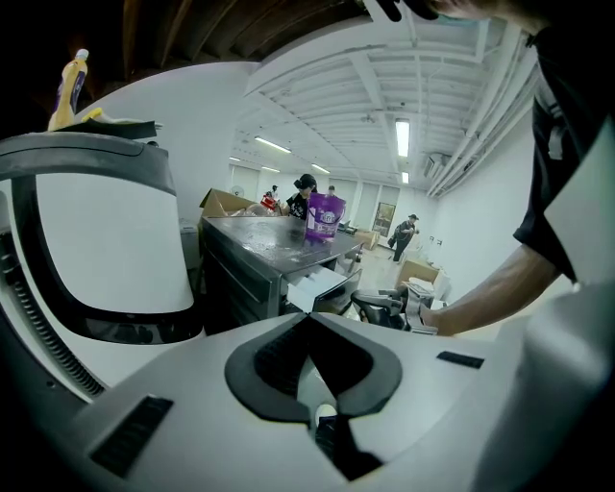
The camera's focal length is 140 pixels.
- Looking at this photo, would you say the drawer located at x=316, y=286 is nearer to the camera than the surface at x=258, y=209? Write 1 for yes and 0 for no.
- 1
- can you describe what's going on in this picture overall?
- it's a fisheye view of a white-walled room with exposed ceiling beams and strip lights, where a few people in dark clothes are standing around. a dark metal cabinet with a purple bucket on top sits in the middle, with cardboard boxes nearby. someone's arm reaches in from the right, and the gripper's pale body fills the bottom of the view.
- For this image, determine the depth of the surface at x=430, y=172. In centimeters, please. A rough figure will do.
- 263 centimeters
- Which lies at a shorter distance from the camera: the surface at x=370, y=249 or the surface at x=318, y=149?
- the surface at x=318, y=149
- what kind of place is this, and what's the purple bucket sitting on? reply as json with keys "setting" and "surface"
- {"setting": "indoor workroom with white walls and strip lights", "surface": "top of a dark metal cabinet"}
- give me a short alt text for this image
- a wide fisheye view from a gripper of a purple bucket on a dark cabinet in a bright white workroom with people in it.
- Please give distance of the surface at x=324, y=231 from the drawer located at x=316, y=286. In centimeters, please. A rough figure will do.
- 31 centimeters
